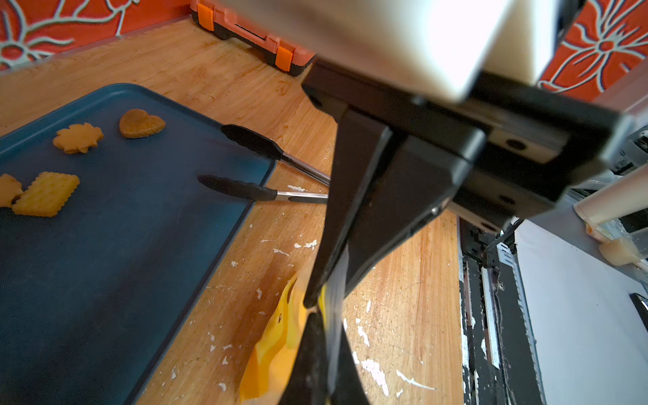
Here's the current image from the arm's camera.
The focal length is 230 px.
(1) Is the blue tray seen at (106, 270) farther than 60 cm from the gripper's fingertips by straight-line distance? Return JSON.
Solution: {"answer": false}
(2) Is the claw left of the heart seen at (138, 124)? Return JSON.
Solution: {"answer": false}
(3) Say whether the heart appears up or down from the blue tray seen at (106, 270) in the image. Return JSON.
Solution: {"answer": "up"}
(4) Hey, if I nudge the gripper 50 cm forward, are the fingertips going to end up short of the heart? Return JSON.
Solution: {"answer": false}
